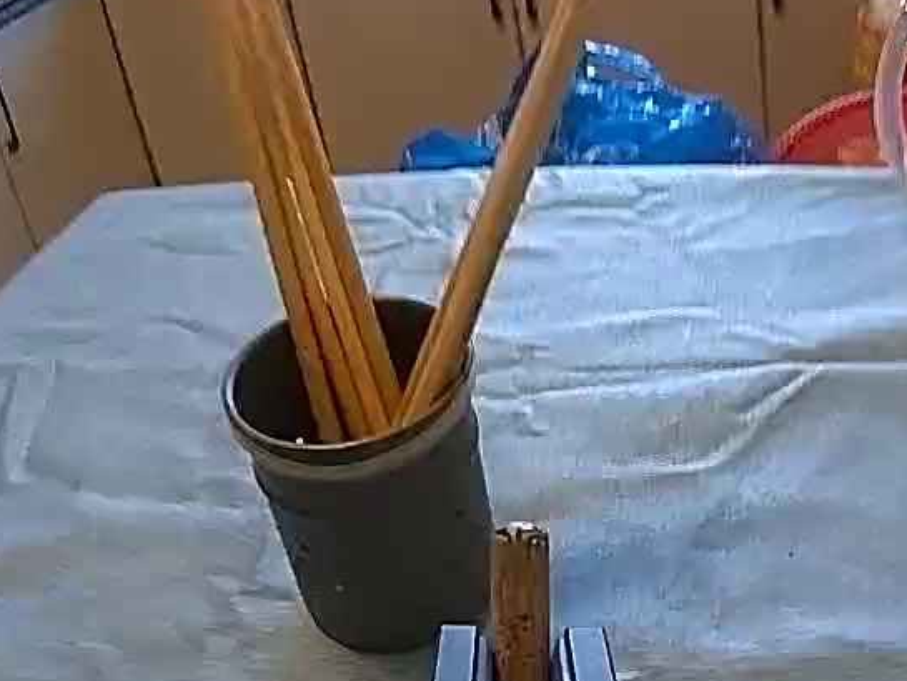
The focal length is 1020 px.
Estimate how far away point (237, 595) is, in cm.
38.5
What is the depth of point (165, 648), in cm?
36.5
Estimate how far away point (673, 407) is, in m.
0.44
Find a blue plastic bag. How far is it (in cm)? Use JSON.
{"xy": [674, 130], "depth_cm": 78.8}
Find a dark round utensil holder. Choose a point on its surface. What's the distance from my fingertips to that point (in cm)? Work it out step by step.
Where the fingertips would meet: at (512, 672), depth ≈ 12.9 cm
Dark round utensil holder: at (388, 521), depth ≈ 31.4 cm
Ahead = object depth − fingertip depth = 31.4 − 12.9 = 18.5 cm
Right of the fingertips ≈ -3.7 cm
Down from the fingertips ≈ 0.4 cm
Straight-line distance = √(ahead² + right² + down²) = √(18.5² + (-3.7)² + 0.4²) = 18.9 cm
